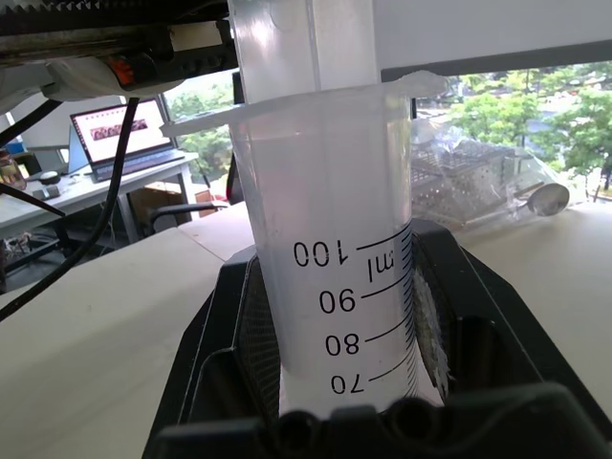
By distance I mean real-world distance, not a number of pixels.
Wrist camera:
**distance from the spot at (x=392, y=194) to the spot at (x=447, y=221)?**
Approximately 36.3 centimeters.

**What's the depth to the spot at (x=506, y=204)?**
Estimated at 39.0 centimeters.

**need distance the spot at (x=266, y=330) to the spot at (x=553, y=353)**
Just about 5.3 centimeters.

